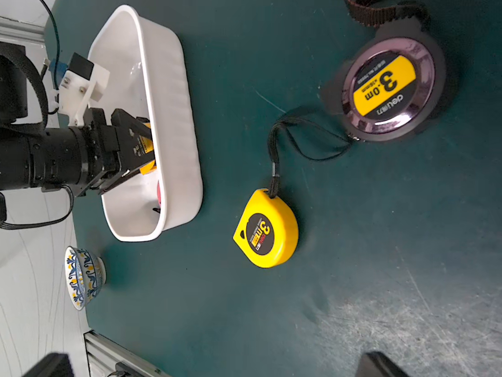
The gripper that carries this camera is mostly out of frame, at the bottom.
(1) What is the distance between the camera and the black tape measure at x=384, y=84? Give it in m. Use a full sentence.
Solution: In this image, the depth of the black tape measure at x=384, y=84 is roughly 0.18 m.
(2) Using the camera on my hand, how far up or down is the black tape measure at x=384, y=84 from where I point? Give it in m. Use a full sentence.
Solution: In the tool frame, the up-or-down offset from the tool line to the black tape measure at x=384, y=84 is 0.06 m up.
(3) How far to the left or right of where the gripper is pointing is the black tape measure at x=384, y=84? Give it in m. Use a full sentence.
Solution: The sideways correction needed to align the end effector with the black tape measure at x=384, y=84 is 0.10 m right.
